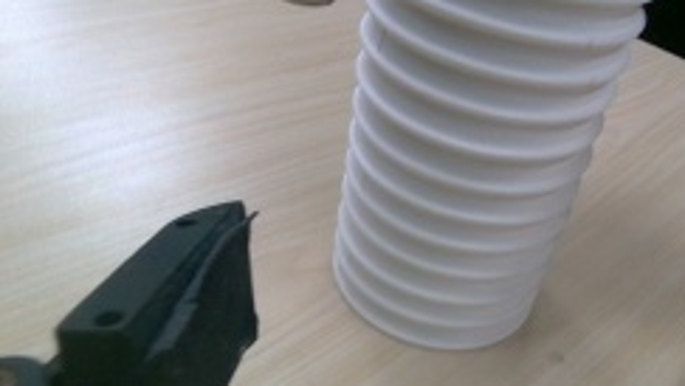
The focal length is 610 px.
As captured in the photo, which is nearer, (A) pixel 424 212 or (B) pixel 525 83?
(B) pixel 525 83

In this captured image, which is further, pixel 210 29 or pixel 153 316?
pixel 210 29

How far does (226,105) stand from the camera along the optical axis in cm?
36.4

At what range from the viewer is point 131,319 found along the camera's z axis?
6.8cm

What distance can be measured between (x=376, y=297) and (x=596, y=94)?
10.9 centimetres

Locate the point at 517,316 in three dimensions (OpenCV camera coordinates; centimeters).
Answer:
(7.0, 5.0, 23.7)

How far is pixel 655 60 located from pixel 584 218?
0.281 meters

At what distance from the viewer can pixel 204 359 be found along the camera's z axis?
3.26 inches

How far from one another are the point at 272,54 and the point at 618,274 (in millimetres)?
264

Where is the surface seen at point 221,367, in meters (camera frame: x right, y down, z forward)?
(-0.017, 0.025, 0.089)

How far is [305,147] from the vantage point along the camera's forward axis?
0.337 m

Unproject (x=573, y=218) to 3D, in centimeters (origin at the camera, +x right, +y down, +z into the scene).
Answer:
(12.3, 1.3, 31.2)

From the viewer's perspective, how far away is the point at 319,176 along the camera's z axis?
0.318 metres

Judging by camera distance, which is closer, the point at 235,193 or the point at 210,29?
the point at 235,193

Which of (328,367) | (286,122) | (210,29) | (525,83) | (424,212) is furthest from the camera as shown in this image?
(210,29)

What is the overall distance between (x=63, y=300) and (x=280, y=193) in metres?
0.105

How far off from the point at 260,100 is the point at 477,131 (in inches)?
8.41

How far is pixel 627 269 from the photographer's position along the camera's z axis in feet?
0.929

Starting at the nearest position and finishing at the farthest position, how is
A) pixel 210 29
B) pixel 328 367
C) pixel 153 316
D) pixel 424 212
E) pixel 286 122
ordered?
pixel 153 316 < pixel 424 212 < pixel 328 367 < pixel 286 122 < pixel 210 29

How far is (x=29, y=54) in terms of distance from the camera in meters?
0.384

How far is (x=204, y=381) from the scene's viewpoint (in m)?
0.083

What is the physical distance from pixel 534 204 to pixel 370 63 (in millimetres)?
71

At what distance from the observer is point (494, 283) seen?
0.217 m
